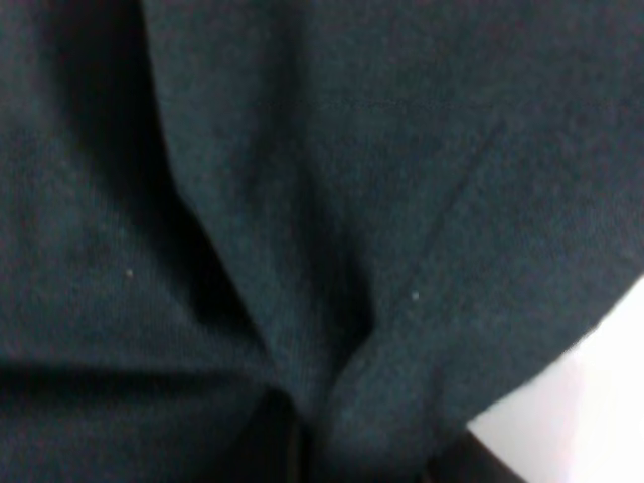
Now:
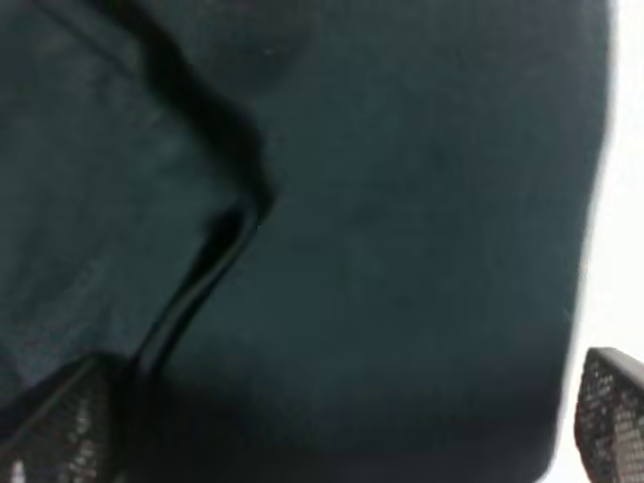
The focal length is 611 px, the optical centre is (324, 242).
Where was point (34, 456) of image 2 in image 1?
on the gripper
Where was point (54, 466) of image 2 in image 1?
on the gripper
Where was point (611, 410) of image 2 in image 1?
on the gripper
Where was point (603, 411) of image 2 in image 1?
on the gripper
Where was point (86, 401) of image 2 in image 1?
on the gripper
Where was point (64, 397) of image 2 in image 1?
on the gripper
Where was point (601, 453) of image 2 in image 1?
on the gripper
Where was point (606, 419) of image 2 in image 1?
on the gripper
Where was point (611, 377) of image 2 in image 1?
on the gripper
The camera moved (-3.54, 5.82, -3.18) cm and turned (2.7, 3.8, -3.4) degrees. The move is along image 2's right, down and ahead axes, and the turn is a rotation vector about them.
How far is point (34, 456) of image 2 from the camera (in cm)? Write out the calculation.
Match in image 1: it moves with the camera, so can't triangulate
Estimated depth ≈ 9.8 cm
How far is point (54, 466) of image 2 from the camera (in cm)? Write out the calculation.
Match in image 1: it moves with the camera, so can't triangulate
Estimated depth ≈ 10.4 cm
